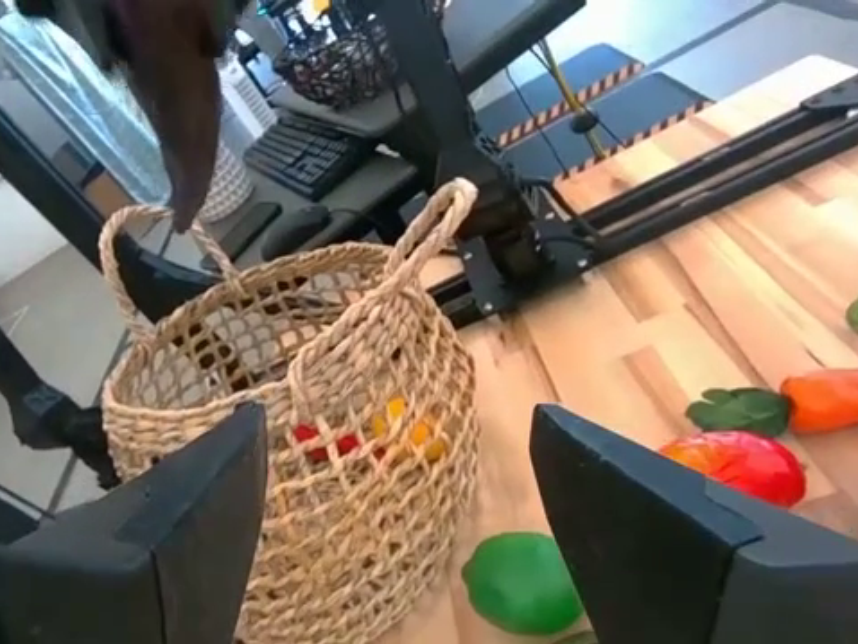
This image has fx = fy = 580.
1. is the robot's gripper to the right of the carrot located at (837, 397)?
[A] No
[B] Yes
A
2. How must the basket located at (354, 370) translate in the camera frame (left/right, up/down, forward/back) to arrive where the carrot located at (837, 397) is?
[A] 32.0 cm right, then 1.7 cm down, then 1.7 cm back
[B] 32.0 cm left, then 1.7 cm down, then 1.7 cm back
A
